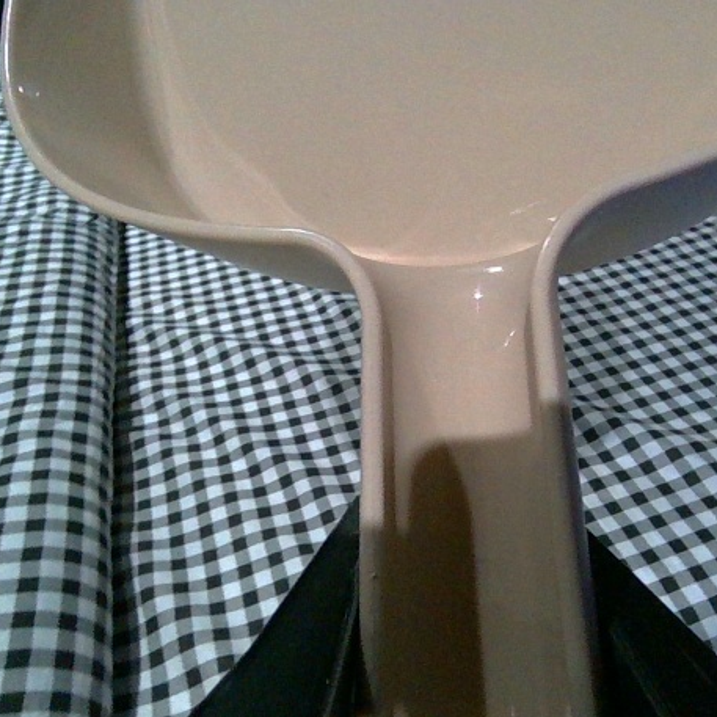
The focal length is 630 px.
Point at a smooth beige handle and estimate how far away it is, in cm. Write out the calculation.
Pixel: (473, 592)
Opposite edges: (364, 502), (578, 502)
Apparent size = 578 − 364 = 214 px
Actual size ≈ 2.7 cm
Distance = focal length × actual size ÷ apparent size = 630 × 2.7 ÷ 214 = 7.9 cm
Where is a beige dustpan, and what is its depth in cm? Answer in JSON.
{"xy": [421, 156], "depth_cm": 17.0}
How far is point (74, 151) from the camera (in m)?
0.15
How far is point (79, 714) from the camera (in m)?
0.30
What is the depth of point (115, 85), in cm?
18.3
